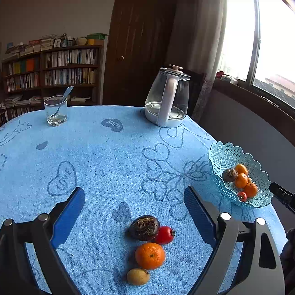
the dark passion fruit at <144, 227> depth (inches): 6.5
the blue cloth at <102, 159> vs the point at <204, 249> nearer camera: point at <204, 249>
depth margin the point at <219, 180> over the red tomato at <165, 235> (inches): 2.9
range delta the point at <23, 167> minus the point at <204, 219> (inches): 5.0
